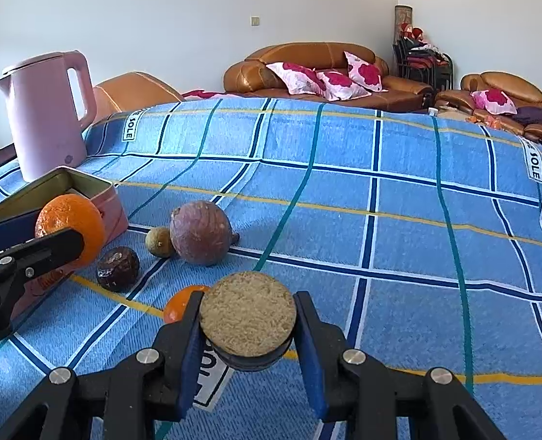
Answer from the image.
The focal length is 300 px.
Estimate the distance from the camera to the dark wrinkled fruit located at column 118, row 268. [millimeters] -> Roughly 196 millimetres.
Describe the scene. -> A black gripper holds a round, tan-topped object over a table with a blue checked cloth. Several fruits, a pink container and a pink pitcher or kettle are on the left. Brown sofas with patterned cushions stand against a pale wall in the background.
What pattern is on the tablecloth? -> Checks made of crossing stripes
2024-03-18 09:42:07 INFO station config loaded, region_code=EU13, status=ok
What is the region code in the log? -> EU13
